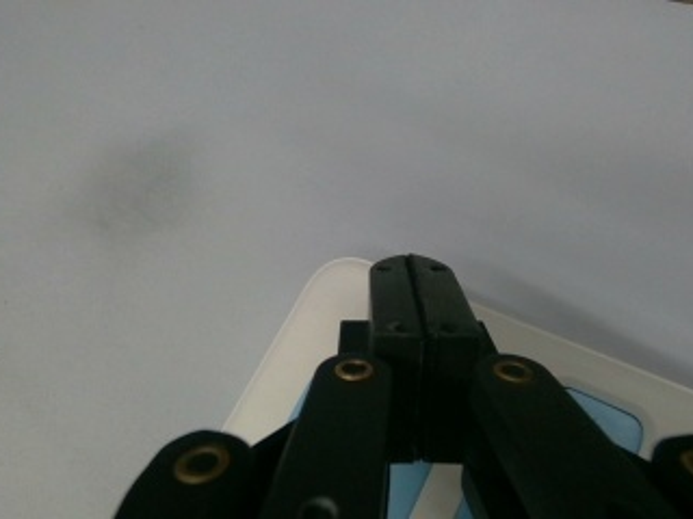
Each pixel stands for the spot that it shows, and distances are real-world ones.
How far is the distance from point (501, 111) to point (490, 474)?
5.35 inches

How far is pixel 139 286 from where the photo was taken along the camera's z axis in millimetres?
178

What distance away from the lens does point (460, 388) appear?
0.249 ft

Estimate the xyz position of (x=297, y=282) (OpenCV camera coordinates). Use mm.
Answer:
(-16, 8, 159)

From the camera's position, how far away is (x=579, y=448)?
0.055 metres

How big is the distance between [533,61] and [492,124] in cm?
3.2

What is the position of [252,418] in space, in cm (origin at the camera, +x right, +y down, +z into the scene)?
(-2.3, 3.8, 11.4)

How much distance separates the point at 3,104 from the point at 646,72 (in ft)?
1.002

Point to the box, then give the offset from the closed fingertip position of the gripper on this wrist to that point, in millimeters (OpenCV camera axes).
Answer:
[273,375], offset (-30, 22, 5)

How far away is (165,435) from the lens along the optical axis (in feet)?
0.490

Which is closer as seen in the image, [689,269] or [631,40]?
[689,269]

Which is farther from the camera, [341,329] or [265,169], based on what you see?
[265,169]

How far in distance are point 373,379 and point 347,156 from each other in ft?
0.399

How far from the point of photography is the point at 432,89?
180mm

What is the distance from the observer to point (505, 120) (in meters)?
0.165

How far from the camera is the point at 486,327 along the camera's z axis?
0.311 ft

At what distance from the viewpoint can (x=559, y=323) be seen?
13.2 cm

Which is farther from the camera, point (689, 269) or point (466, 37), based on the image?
point (466, 37)
